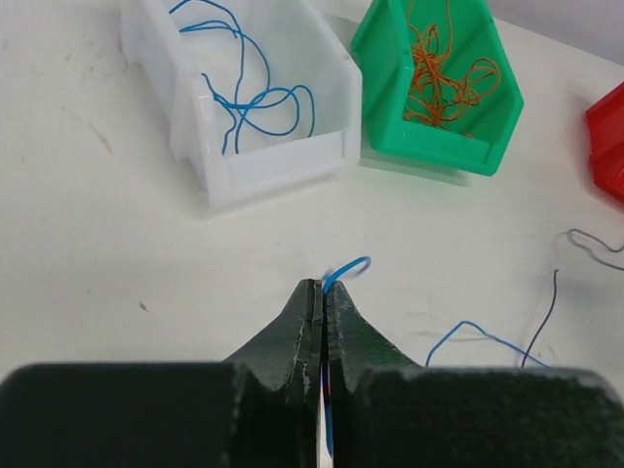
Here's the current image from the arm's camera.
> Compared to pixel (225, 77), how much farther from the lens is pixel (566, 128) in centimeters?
17.2 cm more distance.
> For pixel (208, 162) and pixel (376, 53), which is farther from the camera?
I think pixel (376, 53).
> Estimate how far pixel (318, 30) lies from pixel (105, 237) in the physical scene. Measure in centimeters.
Roughly 19.6 cm in a straight line.
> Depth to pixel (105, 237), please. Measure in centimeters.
About 26.0 cm.
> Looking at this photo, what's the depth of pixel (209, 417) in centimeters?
It's roughly 3.2 cm from the lens.
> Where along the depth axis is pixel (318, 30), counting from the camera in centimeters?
Roughly 29.5 cm.
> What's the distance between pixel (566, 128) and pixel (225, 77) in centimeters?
Looks like 42.8 cm.
